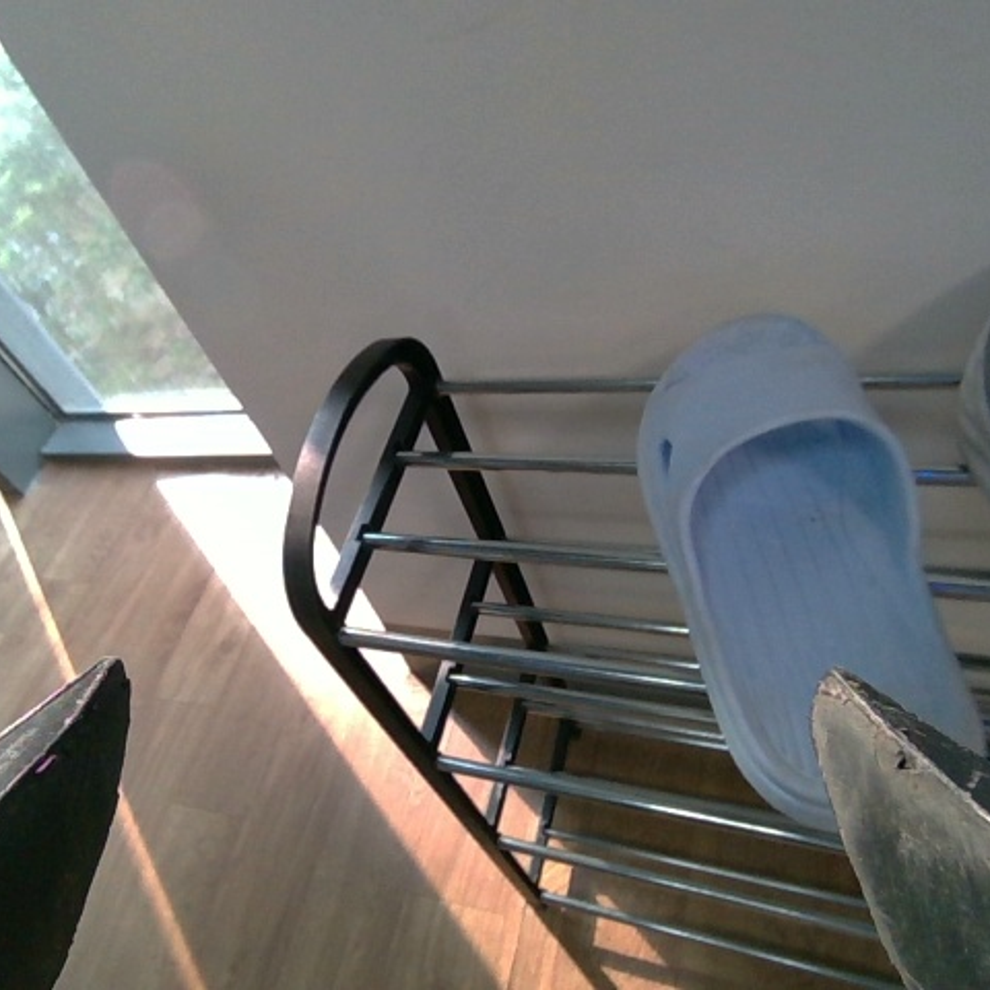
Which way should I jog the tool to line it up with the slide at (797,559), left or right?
right
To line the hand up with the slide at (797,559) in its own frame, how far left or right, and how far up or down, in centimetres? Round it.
right by 14, then down by 11
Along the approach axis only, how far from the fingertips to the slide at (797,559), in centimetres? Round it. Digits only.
19
